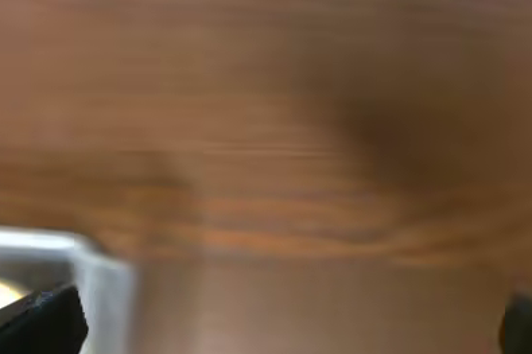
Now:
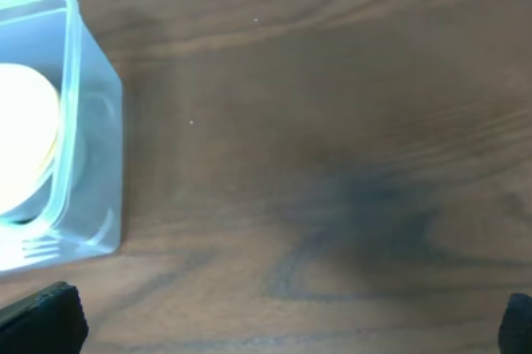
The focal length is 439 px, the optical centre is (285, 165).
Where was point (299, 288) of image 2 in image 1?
out of view
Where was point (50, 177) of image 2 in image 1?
out of view
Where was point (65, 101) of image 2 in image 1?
out of view
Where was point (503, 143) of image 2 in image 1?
out of view
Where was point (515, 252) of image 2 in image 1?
out of view
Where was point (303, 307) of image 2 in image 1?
out of view
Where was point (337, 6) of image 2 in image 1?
[409, 234]
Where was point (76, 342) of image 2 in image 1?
on the gripper
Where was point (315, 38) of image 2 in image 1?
[374, 276]
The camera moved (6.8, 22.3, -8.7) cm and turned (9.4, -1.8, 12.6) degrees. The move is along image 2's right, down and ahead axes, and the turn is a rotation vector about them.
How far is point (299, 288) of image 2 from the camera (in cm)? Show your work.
Same point in image 1: out of view, so can't triangulate
Estimated depth ≈ 29.7 cm
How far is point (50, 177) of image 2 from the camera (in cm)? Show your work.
Same point in image 1: out of view, so can't triangulate
Estimated depth ≈ 28.9 cm
